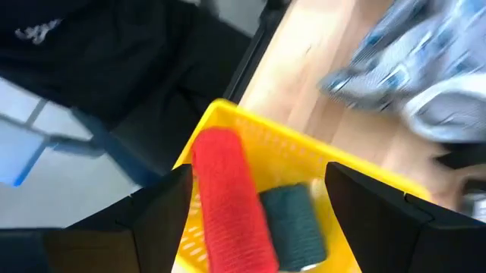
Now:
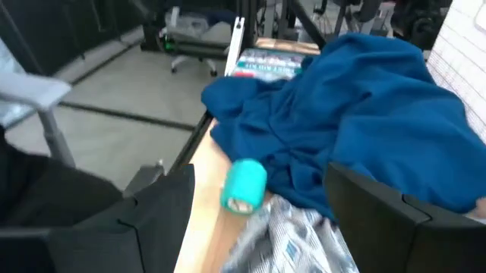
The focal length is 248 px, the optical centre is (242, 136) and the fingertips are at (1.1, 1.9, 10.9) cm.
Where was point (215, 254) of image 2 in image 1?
[344, 34]
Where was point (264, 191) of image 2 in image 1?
out of view
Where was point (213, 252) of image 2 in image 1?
[343, 34]
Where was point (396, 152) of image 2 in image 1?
out of view
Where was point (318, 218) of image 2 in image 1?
out of view
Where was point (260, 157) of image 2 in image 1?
out of view
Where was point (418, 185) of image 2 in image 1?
out of view
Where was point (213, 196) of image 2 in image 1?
out of view
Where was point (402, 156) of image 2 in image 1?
out of view
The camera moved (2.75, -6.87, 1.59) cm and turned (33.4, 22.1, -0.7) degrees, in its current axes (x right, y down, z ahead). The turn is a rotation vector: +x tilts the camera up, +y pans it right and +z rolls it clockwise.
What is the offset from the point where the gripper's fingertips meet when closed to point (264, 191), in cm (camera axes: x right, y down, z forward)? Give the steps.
Match in image 1: out of view, so can't triangulate
Estimated depth ≈ 28.4 cm
Right of the camera = (x - centre x) · depth / focal length = (264 - 242) · 28.4 / 248 = 2.5 cm
Down from the camera = (y - centre y) · depth / focal length = (191 - 136) · 28.4 / 248 = 6.3 cm
From the fingertips = (right, down, depth) - fingertips = (2.5, 6.3, 28.4) - (1.1, 1.9, 10.9) = (1.4, 4.4, 17.5) cm
Would closing now pinch that exact spot? no
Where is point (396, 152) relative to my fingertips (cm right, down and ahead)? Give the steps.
Match in image 1: out of view, so can't triangulate
Estimated depth ≈ 27.7 cm
Right of the camera = (x - centre x) · depth / focal length = (396 - 242) · 27.7 / 248 = 17.2 cm
Down from the camera = (y - centre y) · depth / focal length = (152 - 136) · 27.7 / 248 = 1.8 cm
From the fingertips = (right, down, depth) - fingertips = (17.2, 1.8, 27.7) - (1.1, 1.9, 10.9) = (16.1, -0.1, 16.8) cm
Would closing now pinch that exact spot? no
